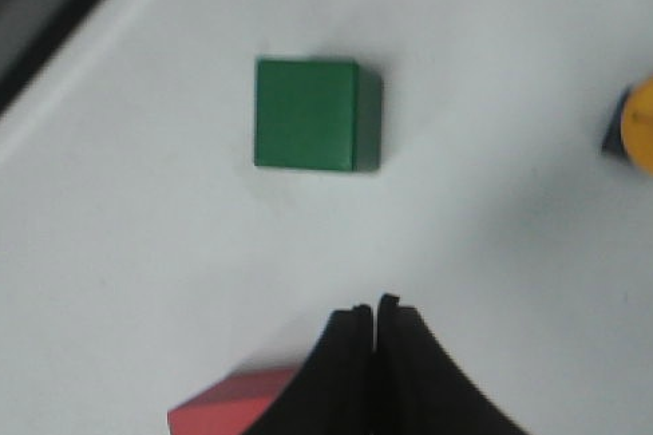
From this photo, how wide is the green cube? 5.9 cm
